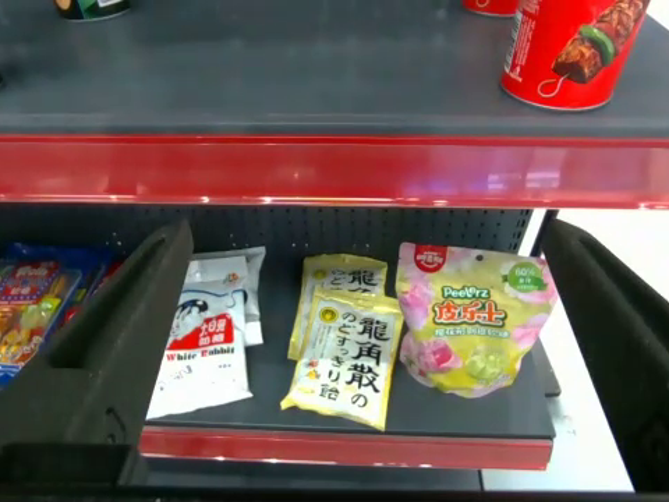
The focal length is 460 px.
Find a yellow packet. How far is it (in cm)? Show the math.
Location: (354, 326)
Edge pixels: (305, 346), (394, 365)
Size in pixels = √((394 - 305)² + (365 - 346)²) = 91 px
True size ≈ 12.1 cm
Distance = focal length × true size / size in pixels = 460 × 12.1 / 91 = 61.2 cm
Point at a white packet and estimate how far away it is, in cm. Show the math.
Location: (202, 374)
Edge pixels: (190, 284), (199, 408)
Size in pixels = √((199 - 190)² + (408 - 284)²) = 124 px
True size ≈ 17.5 cm
Distance = focal length × true size / size in pixels = 460 × 17.5 / 124 = 64.9 cm
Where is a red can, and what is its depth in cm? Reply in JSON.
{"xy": [572, 35], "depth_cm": 24.1}
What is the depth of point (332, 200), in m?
0.264
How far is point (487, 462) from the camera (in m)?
0.584
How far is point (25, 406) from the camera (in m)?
0.070
